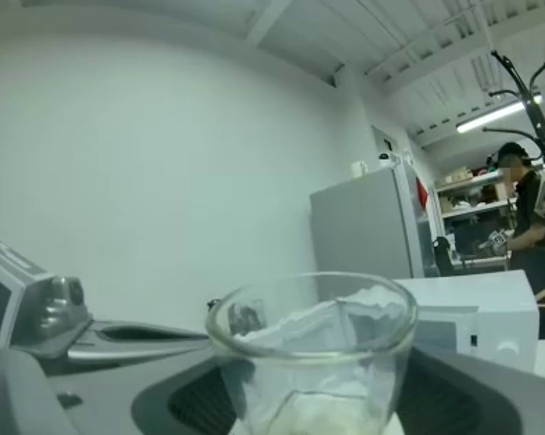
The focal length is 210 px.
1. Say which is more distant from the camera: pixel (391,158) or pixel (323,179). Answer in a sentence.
Out of pixel (391,158) and pixel (323,179), the one further from the camera is pixel (323,179).
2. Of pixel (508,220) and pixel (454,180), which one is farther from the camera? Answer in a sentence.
From the camera's viewpoint, the farther of pixel (454,180) and pixel (508,220) is pixel (454,180).
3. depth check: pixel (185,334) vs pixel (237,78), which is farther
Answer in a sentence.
Of pixel (185,334) and pixel (237,78), the more distant from the viewpoint is pixel (237,78).
